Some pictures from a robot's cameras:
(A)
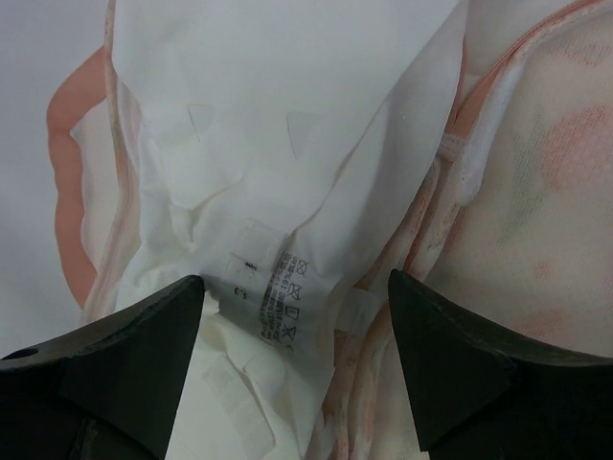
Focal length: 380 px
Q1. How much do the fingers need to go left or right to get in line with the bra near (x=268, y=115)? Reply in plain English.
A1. 0.009m to the left, roughly.

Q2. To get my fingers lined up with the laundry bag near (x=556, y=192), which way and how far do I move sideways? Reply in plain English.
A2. Approximately 0.093m to the right.

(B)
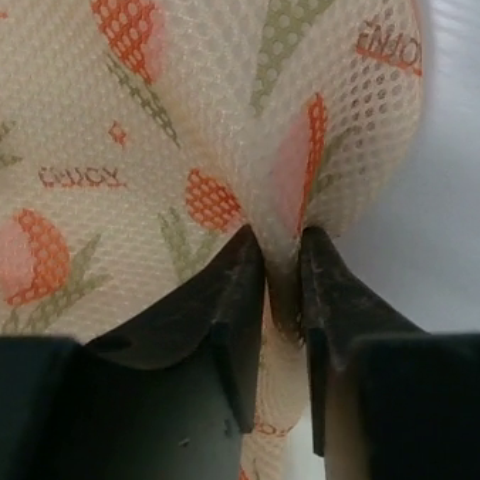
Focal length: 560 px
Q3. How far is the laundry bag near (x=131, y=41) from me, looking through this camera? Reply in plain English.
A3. The camera is 0.131m from the laundry bag near (x=131, y=41).

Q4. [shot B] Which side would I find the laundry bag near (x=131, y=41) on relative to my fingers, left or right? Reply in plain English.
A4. Left, judging by the image.

